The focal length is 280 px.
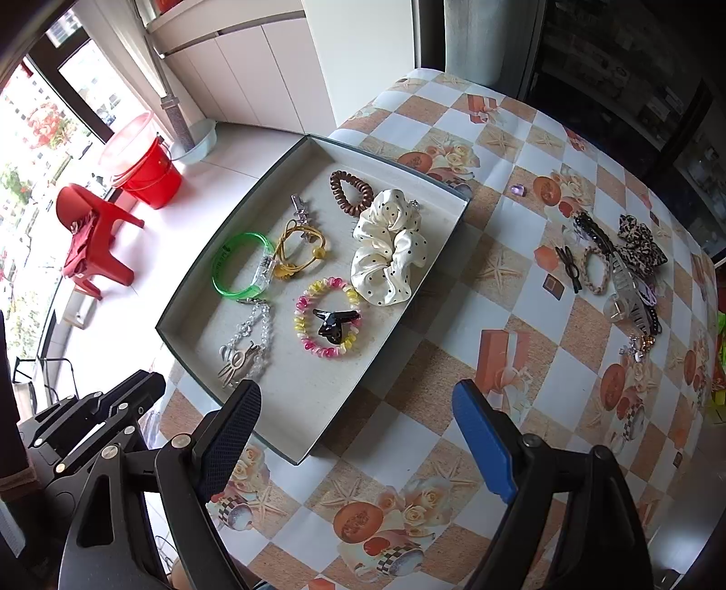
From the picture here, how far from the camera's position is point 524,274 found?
0.815 feet

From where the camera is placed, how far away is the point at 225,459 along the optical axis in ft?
0.26

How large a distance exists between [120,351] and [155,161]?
3.057 ft

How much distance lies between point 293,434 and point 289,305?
12.4 cm

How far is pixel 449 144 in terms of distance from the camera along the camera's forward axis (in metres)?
0.31

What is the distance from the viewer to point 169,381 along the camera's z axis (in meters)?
0.27

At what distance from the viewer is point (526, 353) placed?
0.23 m

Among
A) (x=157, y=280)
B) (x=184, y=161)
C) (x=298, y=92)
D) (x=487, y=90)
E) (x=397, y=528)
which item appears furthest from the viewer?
(x=184, y=161)

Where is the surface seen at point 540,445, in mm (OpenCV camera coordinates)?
(56, 41, 64)

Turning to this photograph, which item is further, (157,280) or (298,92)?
(157,280)

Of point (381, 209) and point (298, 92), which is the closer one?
point (381, 209)

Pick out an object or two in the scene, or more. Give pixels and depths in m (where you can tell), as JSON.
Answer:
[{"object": "brown coil tie", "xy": [352, 193]}, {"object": "small purple bead", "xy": [517, 189], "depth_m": 0.274}, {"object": "green bangle", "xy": [241, 268]}, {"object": "shallow grey tray", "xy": [306, 393], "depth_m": 0.246}, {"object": "cream dotted scrunchie", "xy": [390, 245], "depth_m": 0.254}, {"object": "pink-yellow bead bracelet", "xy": [301, 322]}]

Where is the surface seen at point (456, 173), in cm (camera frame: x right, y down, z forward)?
(12.1, -16.4, 29.3)

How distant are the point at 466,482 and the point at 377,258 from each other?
0.22m

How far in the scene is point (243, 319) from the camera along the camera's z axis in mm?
271

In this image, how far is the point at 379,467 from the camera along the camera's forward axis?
222 mm

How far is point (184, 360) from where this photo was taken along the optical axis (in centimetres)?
24.3

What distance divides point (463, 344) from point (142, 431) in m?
0.40
